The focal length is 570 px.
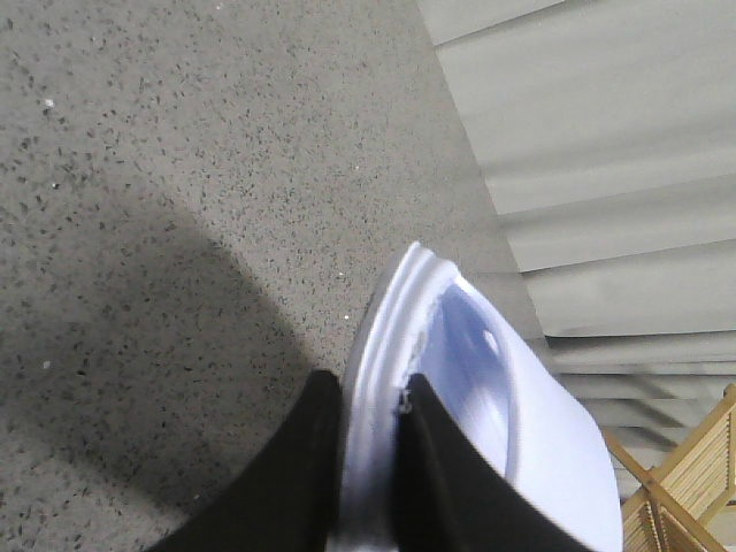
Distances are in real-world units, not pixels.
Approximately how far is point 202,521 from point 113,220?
0.168 metres

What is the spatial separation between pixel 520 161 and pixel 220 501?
0.650 metres

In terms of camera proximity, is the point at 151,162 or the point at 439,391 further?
the point at 151,162

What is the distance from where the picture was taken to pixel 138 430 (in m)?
0.211

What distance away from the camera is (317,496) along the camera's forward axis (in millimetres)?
79

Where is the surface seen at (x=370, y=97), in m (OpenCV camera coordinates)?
(0.002, -0.115, 0.419)

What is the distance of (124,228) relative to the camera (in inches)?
8.42

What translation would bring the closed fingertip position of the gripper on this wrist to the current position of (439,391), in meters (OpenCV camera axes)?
(0.019, 0.004, 0.034)

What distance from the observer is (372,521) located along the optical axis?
97 millimetres

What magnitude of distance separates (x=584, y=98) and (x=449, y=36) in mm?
166

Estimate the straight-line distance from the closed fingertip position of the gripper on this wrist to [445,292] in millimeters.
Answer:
44

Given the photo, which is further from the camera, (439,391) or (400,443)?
(439,391)

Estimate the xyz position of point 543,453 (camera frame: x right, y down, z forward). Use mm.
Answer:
(46, 53, 150)

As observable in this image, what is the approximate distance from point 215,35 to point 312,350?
0.170 metres

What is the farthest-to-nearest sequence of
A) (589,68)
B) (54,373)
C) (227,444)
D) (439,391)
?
(589,68), (227,444), (54,373), (439,391)

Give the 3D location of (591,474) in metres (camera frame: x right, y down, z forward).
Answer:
(0.066, 0.065, 0.169)

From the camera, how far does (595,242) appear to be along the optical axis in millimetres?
744

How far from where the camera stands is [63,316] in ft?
0.620

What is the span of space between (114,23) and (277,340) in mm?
160

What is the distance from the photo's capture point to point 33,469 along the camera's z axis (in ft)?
0.576

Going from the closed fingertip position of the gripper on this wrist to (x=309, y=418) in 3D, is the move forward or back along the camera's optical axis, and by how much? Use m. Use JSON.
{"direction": "back", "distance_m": 0.025}

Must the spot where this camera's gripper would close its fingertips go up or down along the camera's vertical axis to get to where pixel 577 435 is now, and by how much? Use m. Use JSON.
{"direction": "down", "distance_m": 0.021}

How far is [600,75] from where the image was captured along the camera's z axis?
55.2 centimetres

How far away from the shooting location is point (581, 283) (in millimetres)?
841

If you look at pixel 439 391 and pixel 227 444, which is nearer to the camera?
pixel 439 391

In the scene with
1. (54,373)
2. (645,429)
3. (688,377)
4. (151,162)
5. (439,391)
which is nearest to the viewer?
(439,391)

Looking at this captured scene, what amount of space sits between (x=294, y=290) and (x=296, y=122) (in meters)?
0.097
